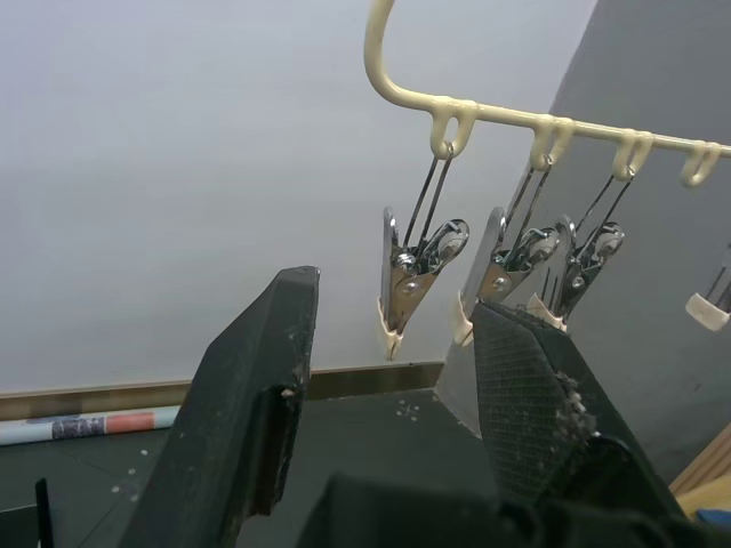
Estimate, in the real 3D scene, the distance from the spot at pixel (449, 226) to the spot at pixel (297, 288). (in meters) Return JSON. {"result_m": 0.113}
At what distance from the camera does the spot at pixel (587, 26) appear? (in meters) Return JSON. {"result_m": 0.822}
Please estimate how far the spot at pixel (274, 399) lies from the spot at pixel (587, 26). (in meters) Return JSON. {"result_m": 1.002}
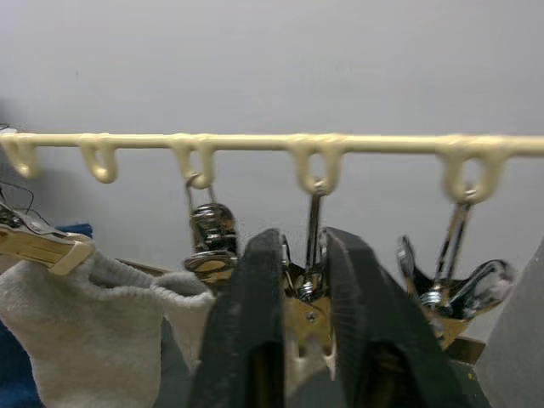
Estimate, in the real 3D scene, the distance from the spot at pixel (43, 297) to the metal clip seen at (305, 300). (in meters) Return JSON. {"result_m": 0.150}
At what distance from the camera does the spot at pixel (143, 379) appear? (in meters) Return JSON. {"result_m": 0.243}
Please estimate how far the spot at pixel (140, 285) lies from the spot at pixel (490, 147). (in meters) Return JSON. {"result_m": 0.203}
